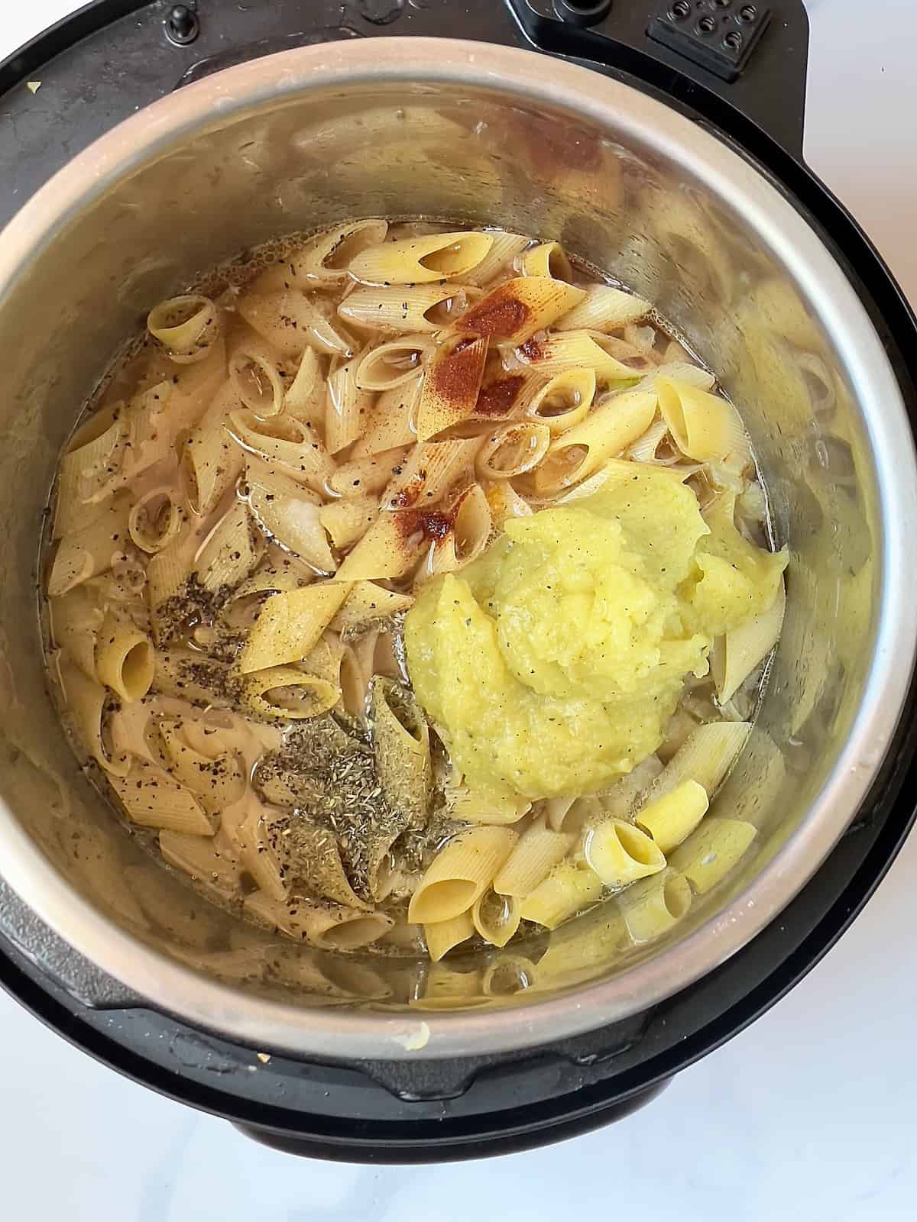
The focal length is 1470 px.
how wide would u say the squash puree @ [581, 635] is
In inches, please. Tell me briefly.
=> Edge to edge, the squash puree @ [581, 635] spans 3.7 in.
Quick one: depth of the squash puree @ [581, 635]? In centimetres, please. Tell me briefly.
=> The depth of the squash puree @ [581, 635] is 37.4 cm.
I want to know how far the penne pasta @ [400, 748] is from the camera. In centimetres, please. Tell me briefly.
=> Looking through the camera, the penne pasta @ [400, 748] is about 40.3 cm away.
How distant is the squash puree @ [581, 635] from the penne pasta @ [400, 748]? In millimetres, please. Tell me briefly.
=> The real-world distance between the penne pasta @ [400, 748] and the squash puree @ [581, 635] is approximately 63 mm.
